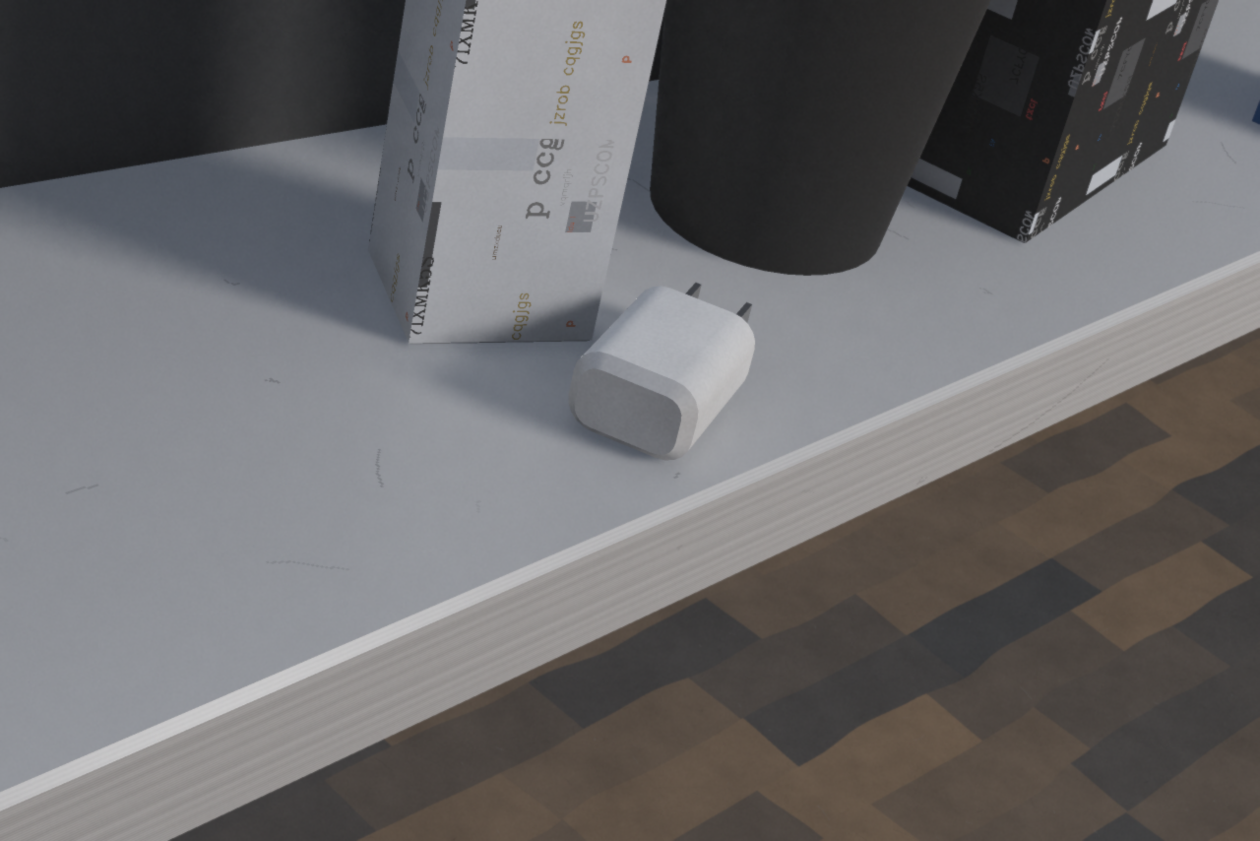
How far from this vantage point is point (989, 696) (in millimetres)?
1804

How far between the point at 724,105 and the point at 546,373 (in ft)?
0.270

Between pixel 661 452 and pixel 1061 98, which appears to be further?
pixel 1061 98

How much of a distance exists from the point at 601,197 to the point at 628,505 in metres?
0.071

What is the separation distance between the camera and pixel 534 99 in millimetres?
483

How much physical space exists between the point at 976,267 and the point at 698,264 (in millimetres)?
76

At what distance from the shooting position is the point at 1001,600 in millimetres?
1912

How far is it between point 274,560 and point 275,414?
0.048m

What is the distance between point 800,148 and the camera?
544 mm

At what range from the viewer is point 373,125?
0.590m

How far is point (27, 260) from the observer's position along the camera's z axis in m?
0.509

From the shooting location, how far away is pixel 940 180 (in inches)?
24.16

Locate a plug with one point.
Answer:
(662, 371)

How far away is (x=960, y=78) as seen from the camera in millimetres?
599

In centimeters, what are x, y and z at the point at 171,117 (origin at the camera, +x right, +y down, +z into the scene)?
(-10.8, -7.2, 55.0)

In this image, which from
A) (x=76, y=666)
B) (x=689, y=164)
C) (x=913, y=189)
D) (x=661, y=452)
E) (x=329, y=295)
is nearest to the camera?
(x=76, y=666)

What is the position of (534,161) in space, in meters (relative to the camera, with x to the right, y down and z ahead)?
(-0.020, -0.055, 0.492)

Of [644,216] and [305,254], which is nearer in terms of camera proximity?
[305,254]
